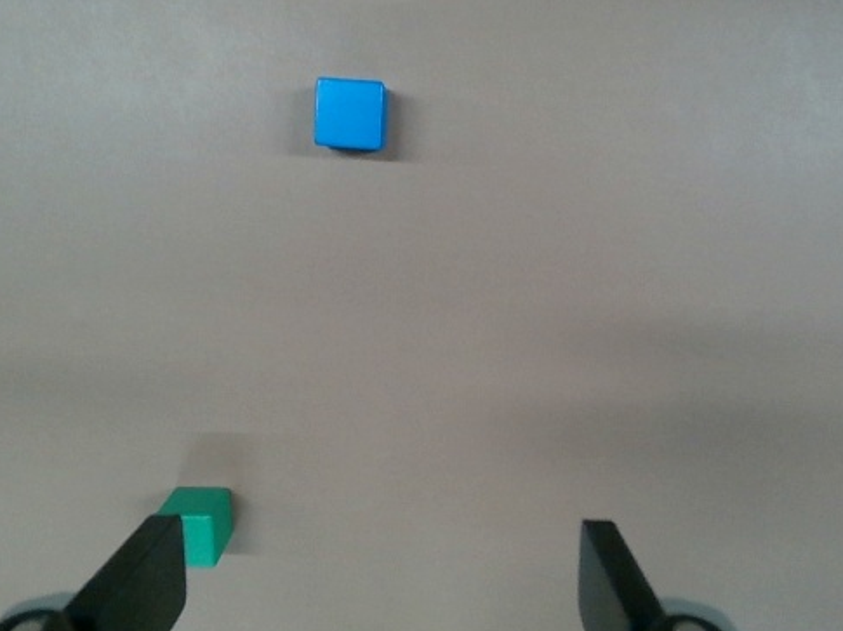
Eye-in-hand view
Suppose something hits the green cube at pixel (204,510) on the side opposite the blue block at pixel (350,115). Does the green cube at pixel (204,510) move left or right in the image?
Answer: Right.
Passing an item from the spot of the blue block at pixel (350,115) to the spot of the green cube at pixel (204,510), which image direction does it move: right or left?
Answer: Left.
